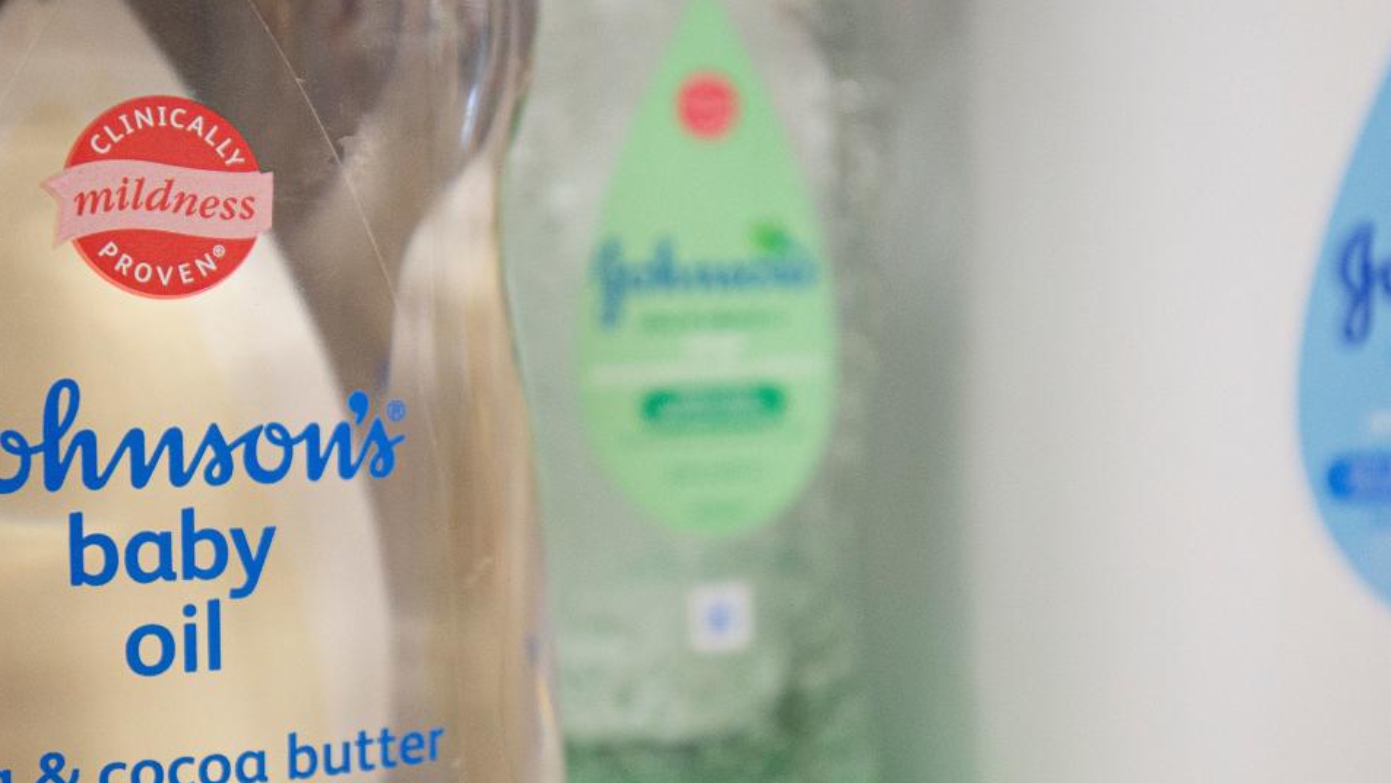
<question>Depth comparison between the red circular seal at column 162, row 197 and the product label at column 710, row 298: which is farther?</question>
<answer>the product label</answer>
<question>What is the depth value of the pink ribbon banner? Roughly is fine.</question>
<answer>about 30 cm</answer>
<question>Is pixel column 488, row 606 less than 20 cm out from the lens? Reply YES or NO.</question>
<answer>NO</answer>
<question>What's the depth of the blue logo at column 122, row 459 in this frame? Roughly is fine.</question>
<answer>about 30 cm</answer>
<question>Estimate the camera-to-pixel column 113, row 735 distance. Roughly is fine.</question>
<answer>about 30 cm</answer>
